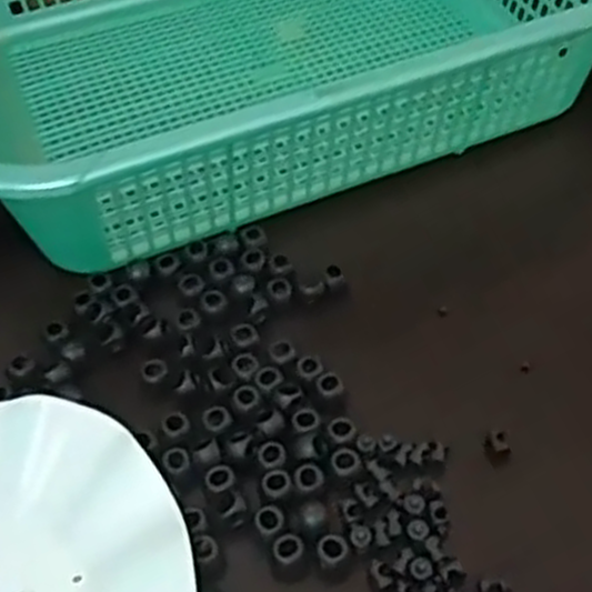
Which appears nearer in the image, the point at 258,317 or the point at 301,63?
the point at 258,317

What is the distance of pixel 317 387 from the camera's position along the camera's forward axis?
1.326 ft

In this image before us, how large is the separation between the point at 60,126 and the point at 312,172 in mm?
171

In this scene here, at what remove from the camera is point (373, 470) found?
382 millimetres

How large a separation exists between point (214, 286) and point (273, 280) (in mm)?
29

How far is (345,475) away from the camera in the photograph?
1.245 ft

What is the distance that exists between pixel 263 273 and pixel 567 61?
0.676 ft

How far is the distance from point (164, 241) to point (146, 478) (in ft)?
0.433

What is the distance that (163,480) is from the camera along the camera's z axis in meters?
0.367

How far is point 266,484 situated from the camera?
376 mm

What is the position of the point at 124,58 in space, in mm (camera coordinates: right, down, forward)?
(-110, -154, 572)

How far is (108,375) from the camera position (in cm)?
41.7

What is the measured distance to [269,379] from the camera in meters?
0.408

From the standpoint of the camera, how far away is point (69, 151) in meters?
0.520

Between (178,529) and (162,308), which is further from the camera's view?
(162,308)

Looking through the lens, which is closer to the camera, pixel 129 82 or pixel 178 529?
pixel 178 529

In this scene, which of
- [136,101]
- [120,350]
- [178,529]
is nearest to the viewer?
[178,529]

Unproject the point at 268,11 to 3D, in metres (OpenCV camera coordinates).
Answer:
(-0.019, -0.195, 0.598)

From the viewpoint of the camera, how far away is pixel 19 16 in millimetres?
587

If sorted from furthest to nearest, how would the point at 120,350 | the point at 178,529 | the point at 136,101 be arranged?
the point at 136,101 > the point at 120,350 > the point at 178,529

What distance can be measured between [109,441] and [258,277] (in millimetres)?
116

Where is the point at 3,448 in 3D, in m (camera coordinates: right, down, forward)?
(-0.123, 0.064, 0.387)
